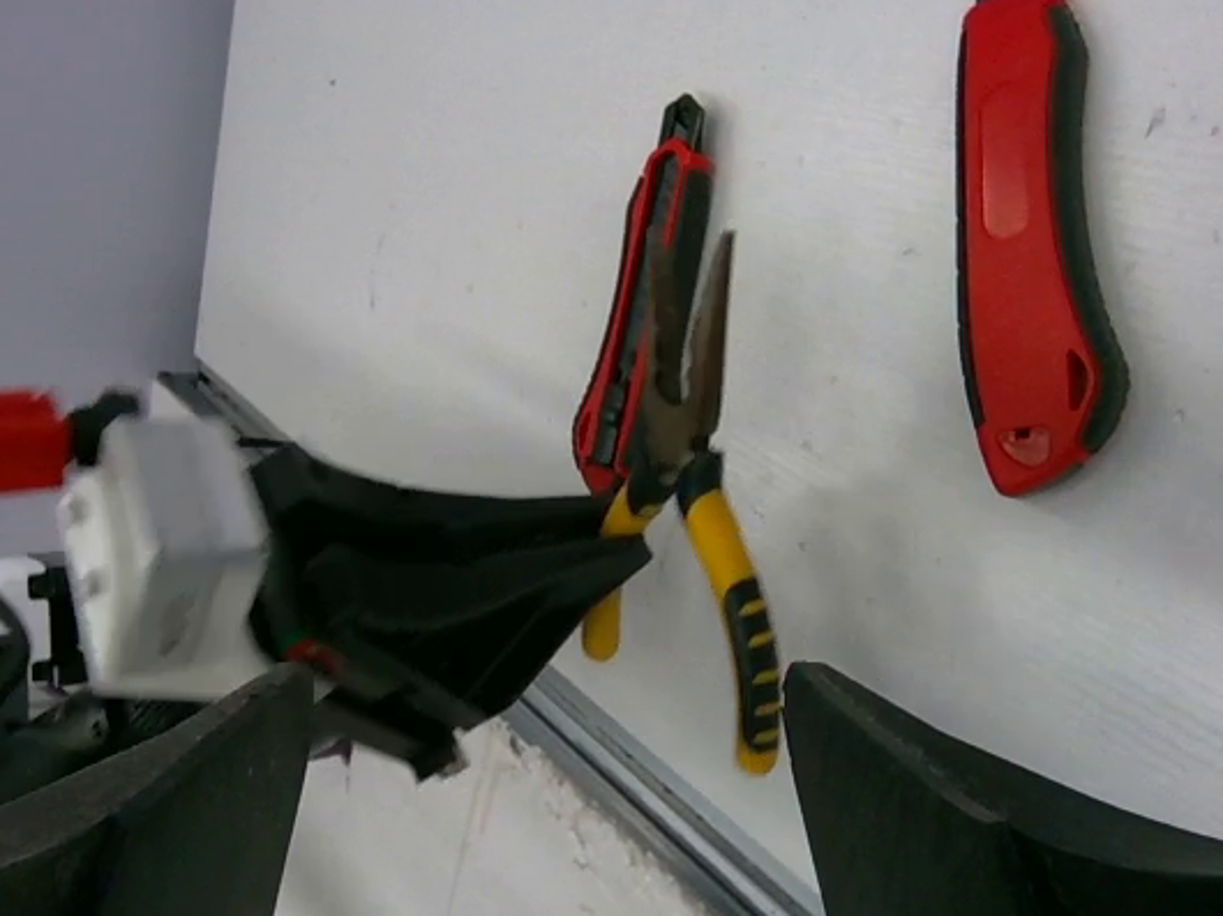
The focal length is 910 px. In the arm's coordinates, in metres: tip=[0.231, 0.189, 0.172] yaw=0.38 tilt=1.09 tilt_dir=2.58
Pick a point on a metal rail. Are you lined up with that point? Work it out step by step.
Metal rail: pixel (684, 799)
Where the gripper would land if lowered vertically: (1011, 596)
Gap right in the image ≈ -0.131 m
Gap up in the image ≈ -0.094 m
Image right, in the arm's axes = (cos(yaw), sin(yaw)) = (cos(0.38), sin(0.38)) = (0.929, 0.371)
Image up, in the arm's axes = (-sin(yaw), cos(yaw)) = (-0.371, 0.929)
Move = gap right × image right + gap up × image up = -0.131 × (0.929, 0.371) + (-0.094) × (-0.371, 0.929) = (-0.087, -0.136) m
Goal = tip + move = (0.231, 0.189) + (-0.087, -0.136) = (0.144, 0.053) m
Length of the move = √((-0.087)² + (-0.136)²) = 0.161 m
Lined up (within 0.02 m)? 0.161 ≥ 0.02, so no
